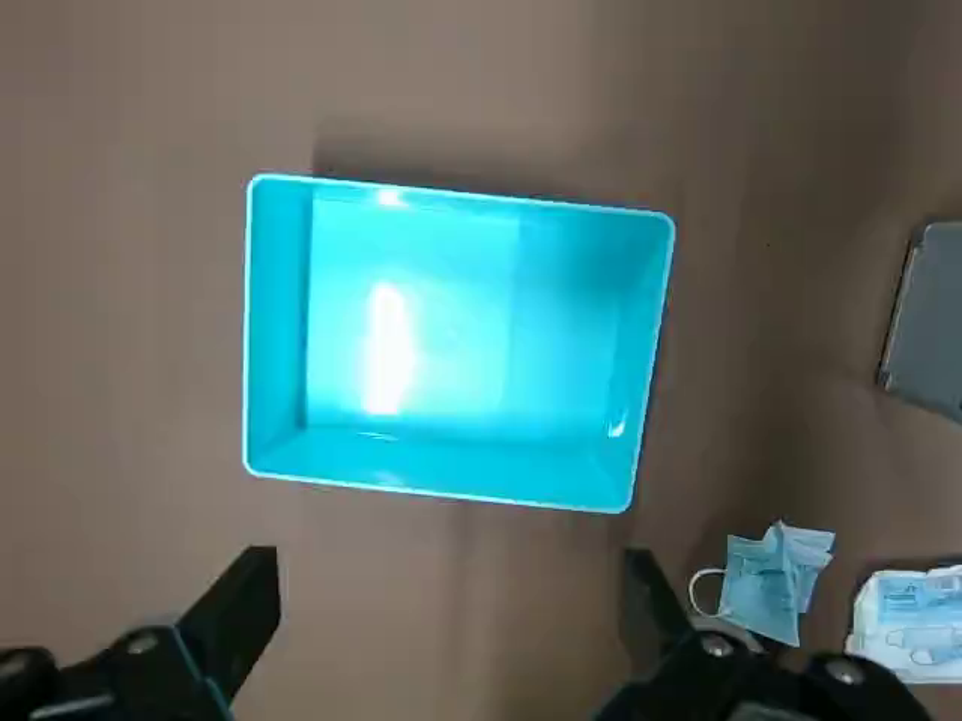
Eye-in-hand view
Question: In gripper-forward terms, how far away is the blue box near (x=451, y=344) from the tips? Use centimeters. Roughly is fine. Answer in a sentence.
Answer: To be level with the blue box near (x=451, y=344), the gripper must still advance 40 centimeters.

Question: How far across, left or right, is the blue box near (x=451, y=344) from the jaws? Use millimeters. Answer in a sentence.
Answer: Taken left-right from the claw, the blue box near (x=451, y=344) is located 28 millimeters left.

